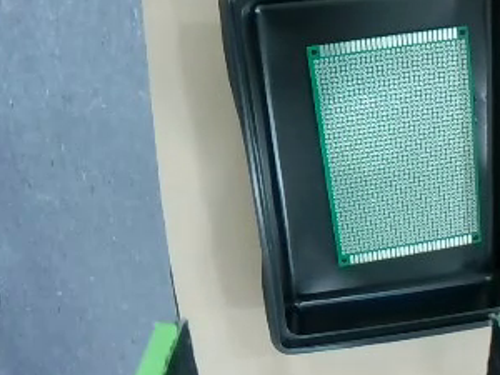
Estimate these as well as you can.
- Say the BCB is blown rightward. Does it drift toward the middle or the edge of the image?
= the edge
- After spinning the image a full circle, would the BCB lie left or right of centre?
= right
